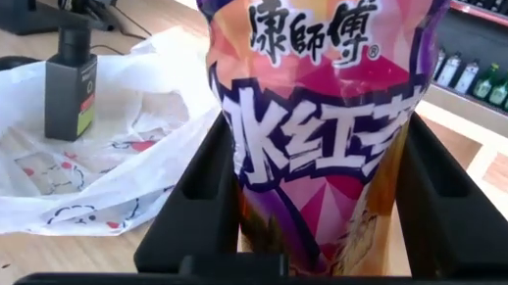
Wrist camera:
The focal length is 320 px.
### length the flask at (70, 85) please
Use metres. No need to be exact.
close to 0.14 m

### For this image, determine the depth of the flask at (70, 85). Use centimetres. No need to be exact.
36 cm, roughly.

